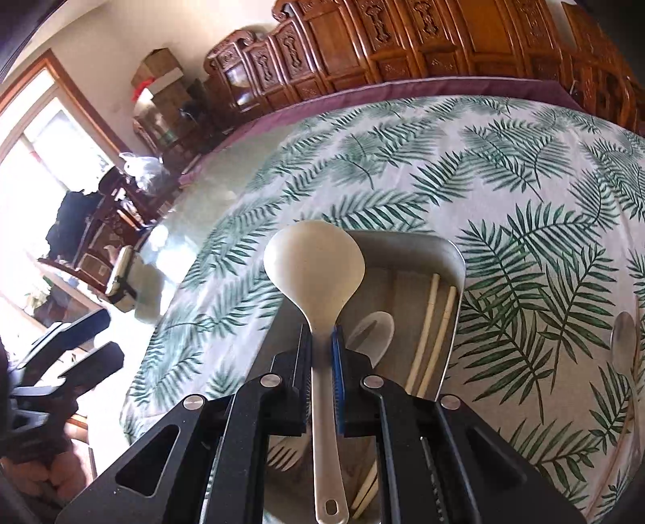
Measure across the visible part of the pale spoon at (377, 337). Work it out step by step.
True size ≈ 2.9 cm
Endpoints: (357, 323), (389, 346)
Apparent size = √((389 - 357)² + (346 - 323)²) = 39 px
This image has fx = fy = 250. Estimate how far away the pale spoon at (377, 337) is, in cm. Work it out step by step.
Depth = focal length · true size / apparent size = 250 · 2.9 / 39 = 18.6 cm
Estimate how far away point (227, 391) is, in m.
0.22
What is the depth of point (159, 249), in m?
0.53
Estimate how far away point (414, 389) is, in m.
0.15
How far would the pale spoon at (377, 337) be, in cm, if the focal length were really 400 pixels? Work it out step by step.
Depth = focal length · true size / apparent size = 400 · 2.9 / 39 = 29.7 cm
